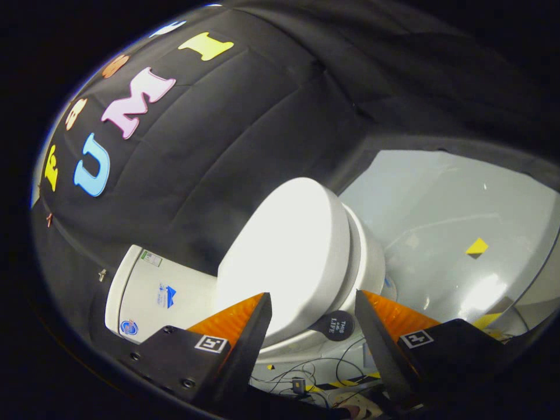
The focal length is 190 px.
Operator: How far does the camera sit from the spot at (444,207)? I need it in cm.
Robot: 42.8
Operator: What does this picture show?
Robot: A wide-angle view from a gripper with two orange and black fingers shows a white toilet in front of a black fabric backdrop decorated with colorful letters.
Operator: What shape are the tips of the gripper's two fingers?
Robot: Pointed, like wedges
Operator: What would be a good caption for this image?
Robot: A two-fingered gripper faces a white toilet set against a black curtain with bright letters.
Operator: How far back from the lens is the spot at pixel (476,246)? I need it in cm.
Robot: 29.1
